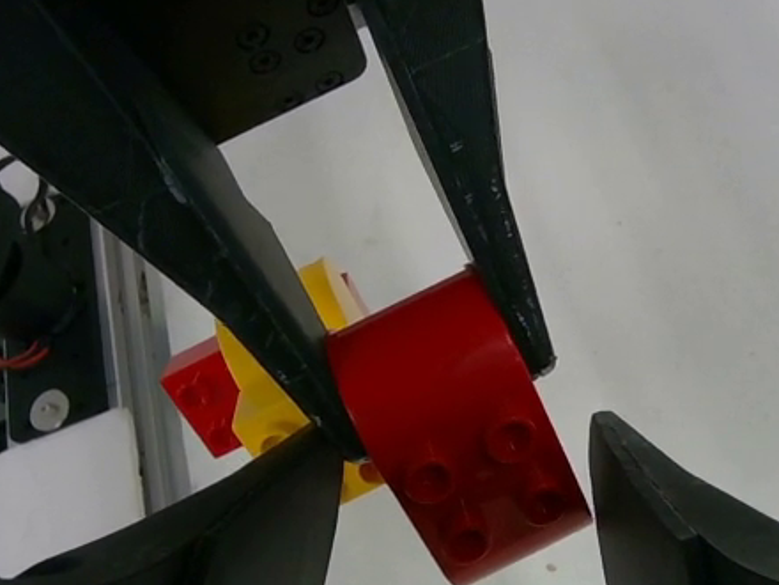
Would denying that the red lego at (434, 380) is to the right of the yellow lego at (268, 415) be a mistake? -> yes
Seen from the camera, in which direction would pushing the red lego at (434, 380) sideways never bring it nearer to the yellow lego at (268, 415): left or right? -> right
